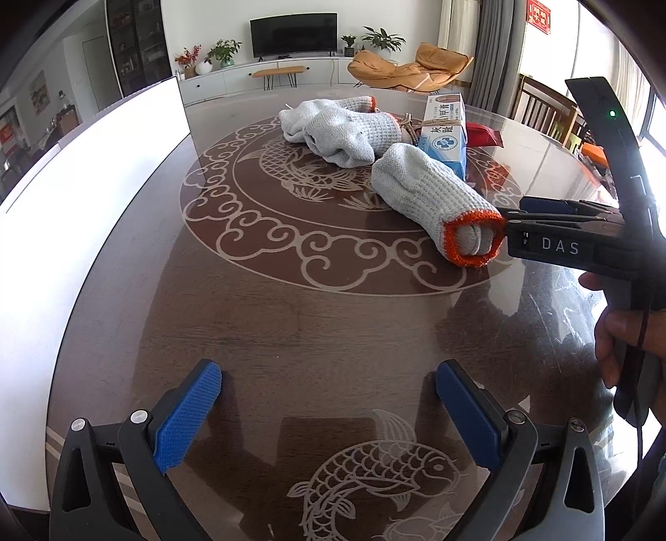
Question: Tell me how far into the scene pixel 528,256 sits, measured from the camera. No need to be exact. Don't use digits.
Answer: one hundred sixteen millimetres

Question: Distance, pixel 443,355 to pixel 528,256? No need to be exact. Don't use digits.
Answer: eighty millimetres

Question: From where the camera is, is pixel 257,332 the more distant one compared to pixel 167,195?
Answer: no

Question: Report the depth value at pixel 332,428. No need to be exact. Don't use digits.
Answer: one hundred two millimetres

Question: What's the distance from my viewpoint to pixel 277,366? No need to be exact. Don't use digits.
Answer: one hundred eighteen millimetres

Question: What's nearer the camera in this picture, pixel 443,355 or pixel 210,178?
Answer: pixel 443,355

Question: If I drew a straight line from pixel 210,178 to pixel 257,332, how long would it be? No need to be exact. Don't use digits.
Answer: one hundred seventy-four millimetres

